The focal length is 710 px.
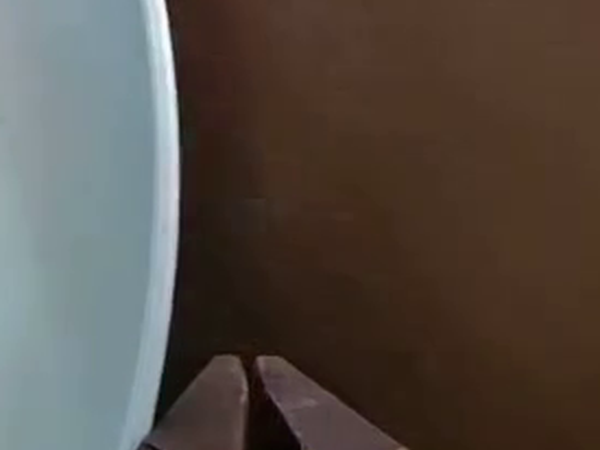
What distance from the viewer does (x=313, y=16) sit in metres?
0.13

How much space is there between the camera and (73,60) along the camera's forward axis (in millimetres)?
128

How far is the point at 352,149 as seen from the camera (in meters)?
0.12

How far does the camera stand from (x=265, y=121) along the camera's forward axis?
0.12m

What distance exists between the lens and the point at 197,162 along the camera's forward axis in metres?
0.12

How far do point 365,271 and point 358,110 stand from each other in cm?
2.7

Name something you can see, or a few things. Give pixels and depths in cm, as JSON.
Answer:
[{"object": "tray floor", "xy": [524, 169], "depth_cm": 12.0}]

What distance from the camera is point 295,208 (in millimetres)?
122

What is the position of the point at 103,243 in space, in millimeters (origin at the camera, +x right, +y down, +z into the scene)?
(-36, 3, 126)

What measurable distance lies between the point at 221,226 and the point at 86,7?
4.7 centimetres

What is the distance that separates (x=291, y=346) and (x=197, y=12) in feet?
0.20

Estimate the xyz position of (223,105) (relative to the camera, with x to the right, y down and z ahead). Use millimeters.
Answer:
(-14, -21, 125)

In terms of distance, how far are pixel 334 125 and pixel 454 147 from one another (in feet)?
0.07

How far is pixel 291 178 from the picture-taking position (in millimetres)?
122

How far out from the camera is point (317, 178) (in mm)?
122
